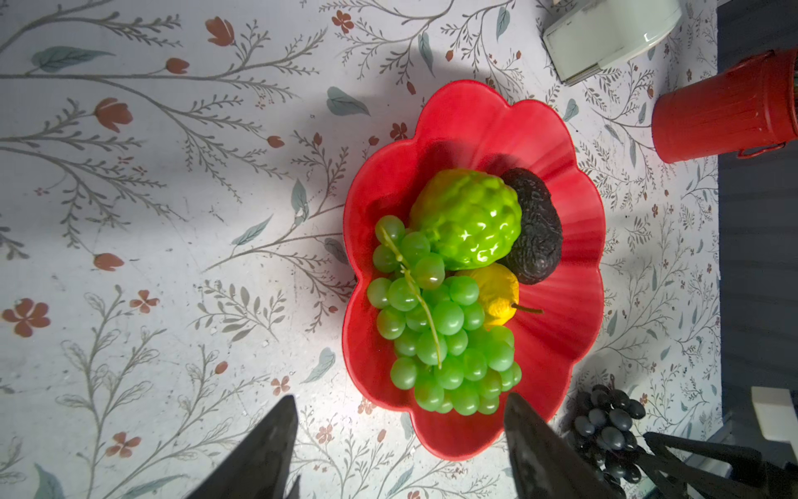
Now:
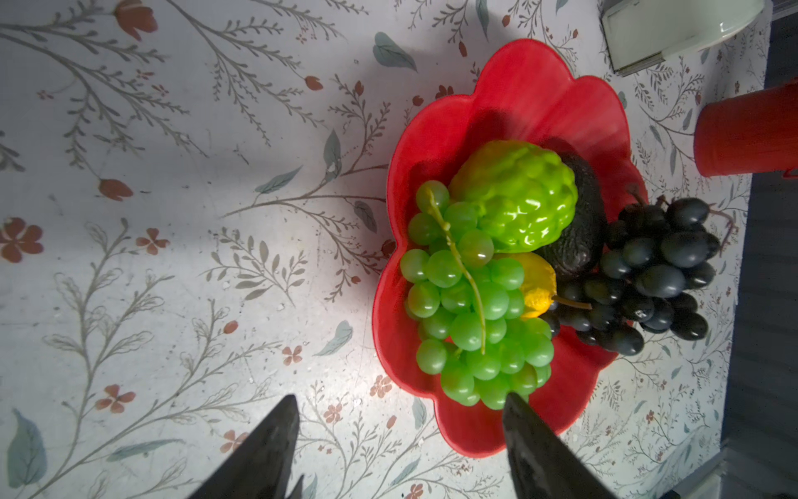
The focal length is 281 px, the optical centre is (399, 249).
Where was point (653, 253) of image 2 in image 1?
moved
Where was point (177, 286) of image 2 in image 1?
[170, 338]
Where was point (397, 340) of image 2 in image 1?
[371, 362]
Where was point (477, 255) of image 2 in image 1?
[430, 279]
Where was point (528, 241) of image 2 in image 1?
[480, 258]
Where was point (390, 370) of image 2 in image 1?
[364, 391]
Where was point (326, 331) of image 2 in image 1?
[309, 359]
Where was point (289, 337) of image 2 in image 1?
[276, 370]
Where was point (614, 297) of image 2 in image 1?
moved
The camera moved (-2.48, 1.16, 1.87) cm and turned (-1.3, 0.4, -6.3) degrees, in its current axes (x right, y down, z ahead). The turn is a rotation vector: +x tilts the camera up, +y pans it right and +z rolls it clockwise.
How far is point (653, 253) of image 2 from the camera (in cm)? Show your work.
In image 1: it moved, so can't triangulate
Depth: about 16.6 cm
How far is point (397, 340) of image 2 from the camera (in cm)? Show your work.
In image 1: (371, 362)
Lens distortion: small
With the camera's turn undone = (371, 362) rotated by (1.3, -0.4, 6.3) degrees = (357, 351)
Parallax in x = 357 - 397 = -40 px
Pixels from centre = 357 - 399 = -42 px
Depth = (focal length * move right - pixels from centre * move ahead) / parallax = (281 * (-2.48) - (-42) * 1.87) / (-40) = (-696.88 - (-78.54)) / (-40) = -618.34 / (-40) = 15.5 cm
